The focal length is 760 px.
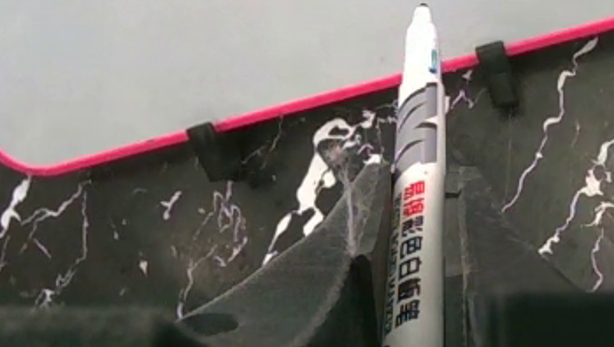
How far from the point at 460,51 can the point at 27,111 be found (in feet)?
0.67

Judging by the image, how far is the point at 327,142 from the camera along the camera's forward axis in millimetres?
399

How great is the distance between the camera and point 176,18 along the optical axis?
33.3 centimetres

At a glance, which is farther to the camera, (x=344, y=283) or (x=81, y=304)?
(x=81, y=304)

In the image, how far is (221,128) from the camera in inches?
14.78

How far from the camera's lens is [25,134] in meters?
0.40

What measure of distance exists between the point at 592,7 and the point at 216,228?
224mm

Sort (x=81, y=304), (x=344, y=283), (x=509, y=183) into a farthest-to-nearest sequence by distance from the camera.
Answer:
(x=81, y=304)
(x=509, y=183)
(x=344, y=283)

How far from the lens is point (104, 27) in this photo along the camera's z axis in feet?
1.11

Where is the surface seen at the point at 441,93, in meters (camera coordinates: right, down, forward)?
(0.029, -0.017, 0.160)

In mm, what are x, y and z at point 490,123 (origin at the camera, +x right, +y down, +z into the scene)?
(89, -24, 362)

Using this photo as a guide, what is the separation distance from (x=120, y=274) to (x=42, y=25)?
0.15 m

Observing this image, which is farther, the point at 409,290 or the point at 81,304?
the point at 81,304

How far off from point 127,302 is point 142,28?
6.36 inches

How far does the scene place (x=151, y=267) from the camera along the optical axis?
0.43 meters

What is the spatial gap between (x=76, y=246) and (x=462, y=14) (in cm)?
25.8

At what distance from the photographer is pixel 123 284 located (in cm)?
43.7

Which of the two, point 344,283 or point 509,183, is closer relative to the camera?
point 344,283

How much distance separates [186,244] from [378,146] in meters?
0.12

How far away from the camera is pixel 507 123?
14.07 inches

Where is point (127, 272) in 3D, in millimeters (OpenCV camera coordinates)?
(-92, 51, 437)

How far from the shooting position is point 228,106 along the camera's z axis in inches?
14.31

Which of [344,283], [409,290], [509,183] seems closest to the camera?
[344,283]
